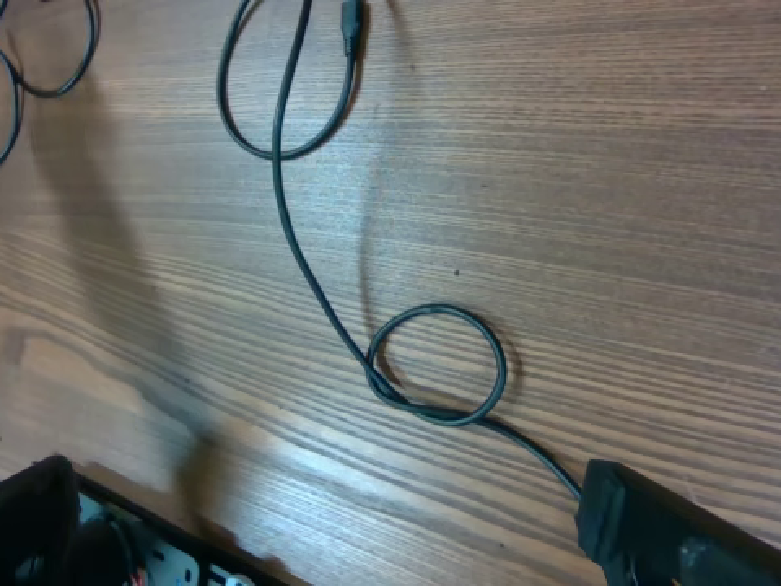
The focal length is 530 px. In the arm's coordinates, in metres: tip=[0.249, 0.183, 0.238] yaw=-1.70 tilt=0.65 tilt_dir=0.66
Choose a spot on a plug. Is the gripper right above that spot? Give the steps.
Plug: at (352, 23)
Spot straight below the gripper: (536, 356)
Error right in the image ≈ -0.119 m
Error up in the image ≈ 0.223 m
Image right, in the arm's axes = (cos(yaw), sin(yaw)) = (cos(-1.70), sin(-1.70)) = (-0.129, -0.992)
Image up, in the arm's axes = (-sin(yaw), cos(yaw)) = (0.992, -0.129)
Move = error right × image right + error up × image up = -0.119 × (-0.129, -0.992) + 0.223 × (0.992, -0.129) = (0.237, 0.089) m
Goal = tip + move = (0.249, 0.183) + (0.237, 0.089) = (0.486, 0.272) m
Distance to move = √(0.237² + 0.089²) = 0.253 m
Lined up (within 0.02 m)? 0.253 ≥ 0.02, so no
